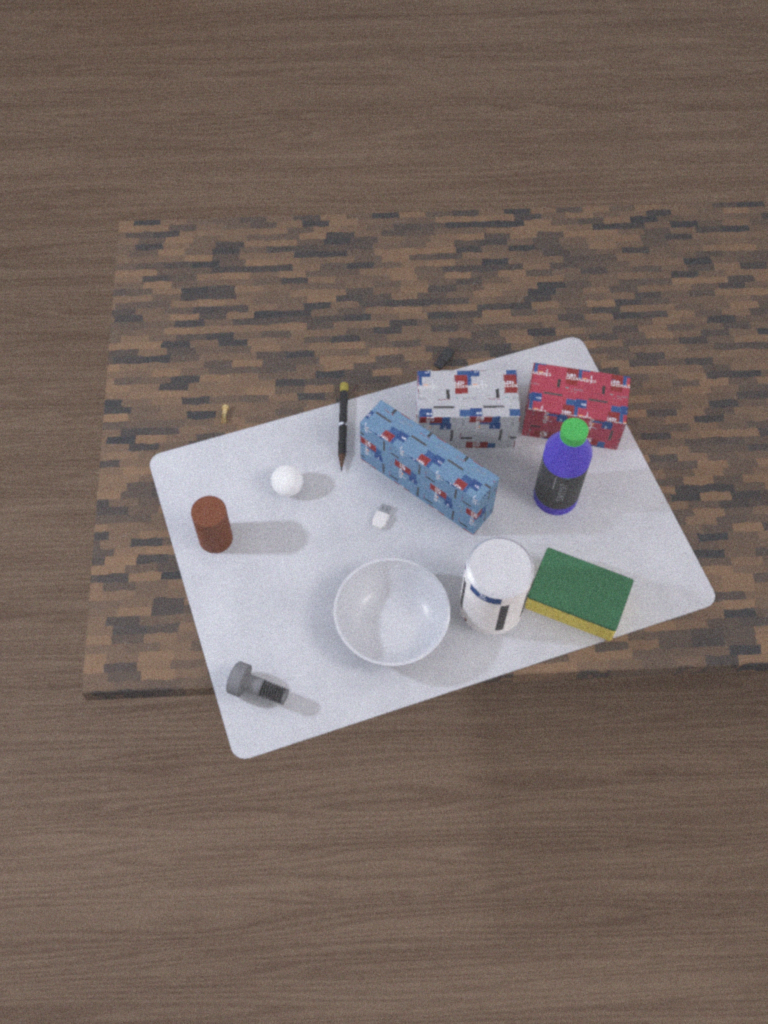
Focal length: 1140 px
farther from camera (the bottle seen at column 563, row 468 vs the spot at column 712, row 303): the spot at column 712, row 303
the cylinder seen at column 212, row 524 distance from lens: 130 centimeters
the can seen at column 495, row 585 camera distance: 122 centimeters
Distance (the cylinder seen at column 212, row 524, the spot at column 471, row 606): 31 centimeters
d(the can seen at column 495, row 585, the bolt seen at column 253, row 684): 29 centimeters
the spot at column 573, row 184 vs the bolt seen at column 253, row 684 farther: the spot at column 573, row 184
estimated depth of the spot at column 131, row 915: 177 centimeters
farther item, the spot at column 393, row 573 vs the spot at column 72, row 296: the spot at column 72, row 296
